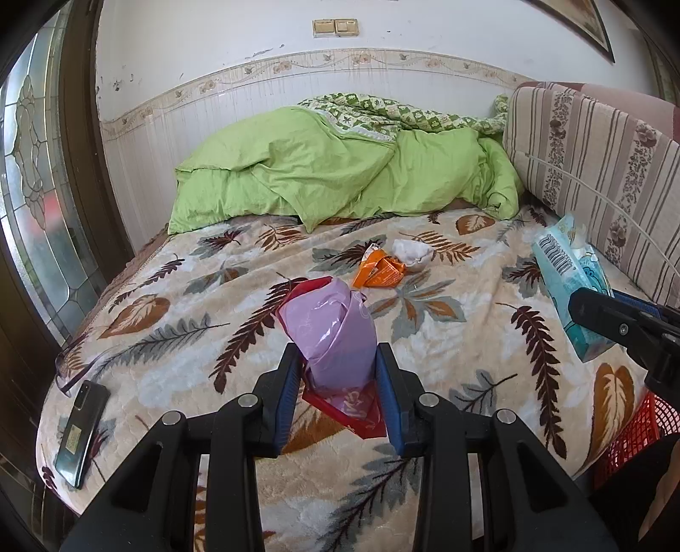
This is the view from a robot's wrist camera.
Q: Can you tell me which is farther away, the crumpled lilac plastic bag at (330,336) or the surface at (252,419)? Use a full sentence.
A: Of the crumpled lilac plastic bag at (330,336) and the surface at (252,419), the more distant from the viewpoint is the crumpled lilac plastic bag at (330,336).
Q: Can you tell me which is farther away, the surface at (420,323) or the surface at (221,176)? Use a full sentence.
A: Of the surface at (420,323) and the surface at (221,176), the more distant from the viewpoint is the surface at (221,176).
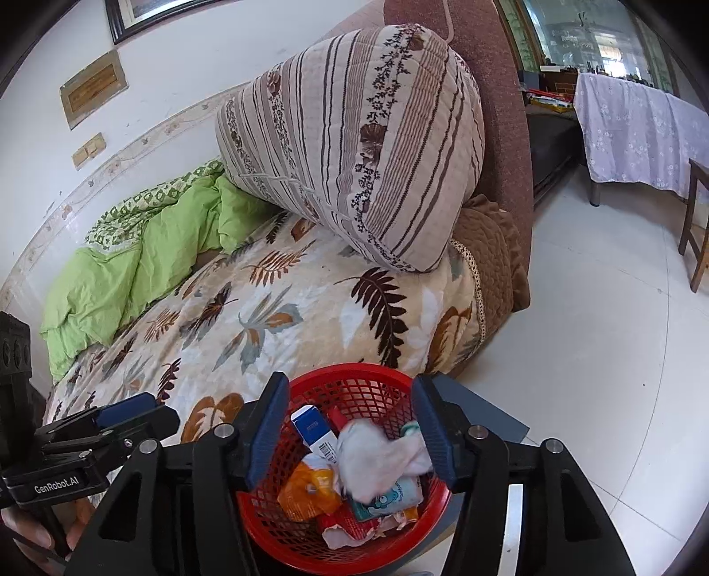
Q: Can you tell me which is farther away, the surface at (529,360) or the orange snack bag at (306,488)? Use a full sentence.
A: Of the surface at (529,360) and the orange snack bag at (306,488), the more distant from the viewpoint is the surface at (529,360).
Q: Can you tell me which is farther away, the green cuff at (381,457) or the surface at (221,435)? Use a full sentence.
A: Of the green cuff at (381,457) and the surface at (221,435), the more distant from the viewpoint is the green cuff at (381,457).
